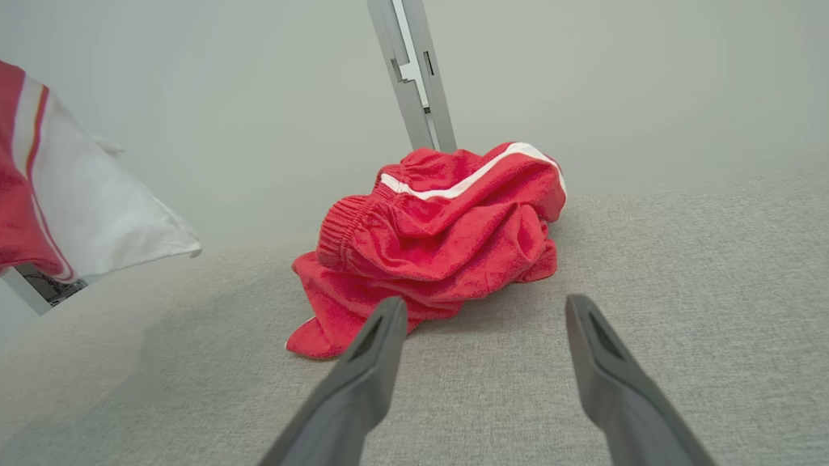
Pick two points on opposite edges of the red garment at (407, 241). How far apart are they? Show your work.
Real size ≈ 19.5 cm
Endpoints: (300, 278), (564, 189)
Size in pixels = sqrt((564 - 300)^2 + (278 - 189)^2) = 279 px
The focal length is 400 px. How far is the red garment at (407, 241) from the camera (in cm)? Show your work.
Distance = focal length * real size / size in pixels = 400 * 19.5 / 279 = 28.0 cm
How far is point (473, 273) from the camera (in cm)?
22.5
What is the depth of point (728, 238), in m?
0.28
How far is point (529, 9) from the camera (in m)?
0.57
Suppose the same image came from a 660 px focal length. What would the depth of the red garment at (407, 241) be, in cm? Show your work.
Distance = focal length * real size / size in pixels = 660 * 19.5 / 279 = 46.1 cm
